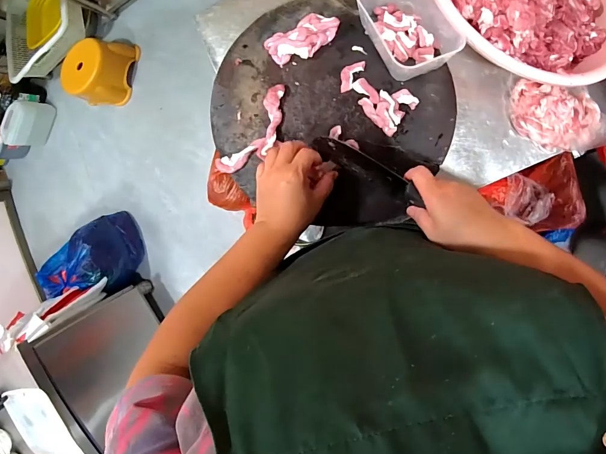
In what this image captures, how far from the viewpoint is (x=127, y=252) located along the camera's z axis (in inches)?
53.07

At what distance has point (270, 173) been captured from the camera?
1.461ft

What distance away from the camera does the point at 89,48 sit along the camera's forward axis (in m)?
1.180

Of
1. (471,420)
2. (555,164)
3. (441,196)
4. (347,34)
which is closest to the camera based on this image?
(471,420)

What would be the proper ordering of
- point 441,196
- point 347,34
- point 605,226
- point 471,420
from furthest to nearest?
point 605,226 → point 347,34 → point 441,196 → point 471,420

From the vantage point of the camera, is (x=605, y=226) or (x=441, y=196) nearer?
(x=441, y=196)

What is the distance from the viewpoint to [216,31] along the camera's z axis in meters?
0.539

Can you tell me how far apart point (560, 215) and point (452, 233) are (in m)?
0.676

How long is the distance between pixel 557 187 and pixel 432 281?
841 mm

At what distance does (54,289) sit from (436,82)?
4.790ft

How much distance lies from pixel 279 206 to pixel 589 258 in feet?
3.730

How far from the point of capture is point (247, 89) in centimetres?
51.7

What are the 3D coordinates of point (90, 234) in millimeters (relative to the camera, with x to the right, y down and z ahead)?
(-801, 13, 1224)

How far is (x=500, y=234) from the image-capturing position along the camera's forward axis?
0.330m

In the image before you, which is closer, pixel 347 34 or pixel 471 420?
pixel 471 420

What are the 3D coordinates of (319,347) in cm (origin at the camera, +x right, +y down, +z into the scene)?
(0.8, 6.6, 19.5)

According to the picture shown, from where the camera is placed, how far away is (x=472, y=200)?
0.346 m

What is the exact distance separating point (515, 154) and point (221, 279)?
0.456 meters

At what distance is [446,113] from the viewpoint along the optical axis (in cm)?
47.0

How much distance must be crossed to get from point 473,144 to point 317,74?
25.3cm

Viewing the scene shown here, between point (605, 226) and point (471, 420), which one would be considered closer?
point (471, 420)

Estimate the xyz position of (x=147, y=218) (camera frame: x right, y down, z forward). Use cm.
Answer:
(-64.7, -4.3, 144.7)

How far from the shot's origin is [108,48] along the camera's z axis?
3.957ft
